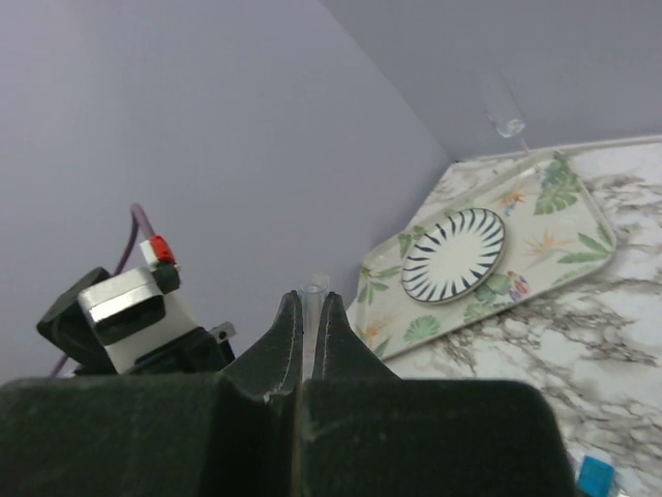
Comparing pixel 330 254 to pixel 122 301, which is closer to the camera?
pixel 122 301

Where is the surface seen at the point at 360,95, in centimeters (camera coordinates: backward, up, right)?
(-86.5, 33.0, 5.7)

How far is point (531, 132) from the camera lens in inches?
29.49

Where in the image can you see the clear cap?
(312, 295)

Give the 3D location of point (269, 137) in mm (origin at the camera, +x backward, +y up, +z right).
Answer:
(-791, 221, -125)

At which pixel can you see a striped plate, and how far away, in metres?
(455,254), 0.708 metres

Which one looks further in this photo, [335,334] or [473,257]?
[473,257]

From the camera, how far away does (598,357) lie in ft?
1.471

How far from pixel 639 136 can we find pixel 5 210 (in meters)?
0.978

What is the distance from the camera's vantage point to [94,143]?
0.662m

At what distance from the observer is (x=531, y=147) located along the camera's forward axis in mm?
780

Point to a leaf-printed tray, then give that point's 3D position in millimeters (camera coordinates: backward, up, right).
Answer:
[537,223], at (-635, 43, 320)

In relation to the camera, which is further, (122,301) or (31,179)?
(31,179)

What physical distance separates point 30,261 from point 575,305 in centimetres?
80.2

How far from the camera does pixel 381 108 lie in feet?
2.917

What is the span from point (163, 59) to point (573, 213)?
0.710m

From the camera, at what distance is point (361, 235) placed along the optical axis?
0.903 metres

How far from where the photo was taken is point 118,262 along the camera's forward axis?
0.700 metres

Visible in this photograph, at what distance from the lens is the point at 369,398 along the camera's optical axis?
0.107ft

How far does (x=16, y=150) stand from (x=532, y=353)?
79.7cm
